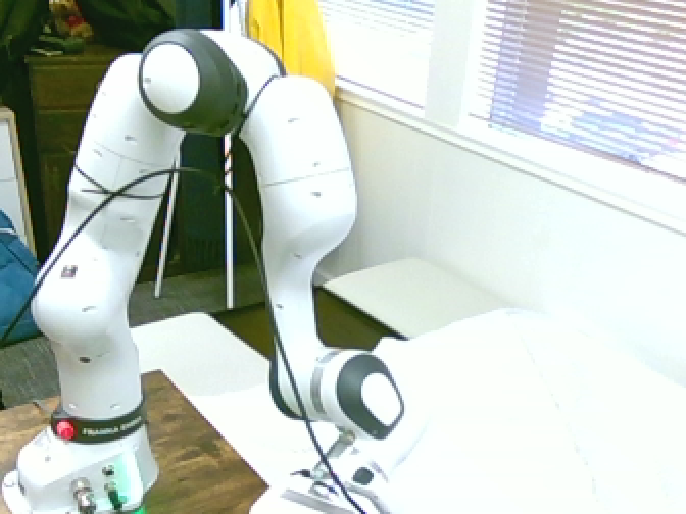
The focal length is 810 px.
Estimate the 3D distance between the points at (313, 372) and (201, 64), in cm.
36.5
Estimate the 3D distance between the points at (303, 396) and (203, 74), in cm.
38.2
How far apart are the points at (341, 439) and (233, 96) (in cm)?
41.8
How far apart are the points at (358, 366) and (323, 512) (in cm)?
18.0
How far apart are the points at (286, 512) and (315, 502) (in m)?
0.040
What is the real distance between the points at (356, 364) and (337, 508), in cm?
17.3
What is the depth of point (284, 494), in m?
1.033
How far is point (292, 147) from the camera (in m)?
0.883
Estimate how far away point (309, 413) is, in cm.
100.0
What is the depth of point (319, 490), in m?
0.979
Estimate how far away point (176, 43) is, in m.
0.837
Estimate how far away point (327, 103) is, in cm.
89.6
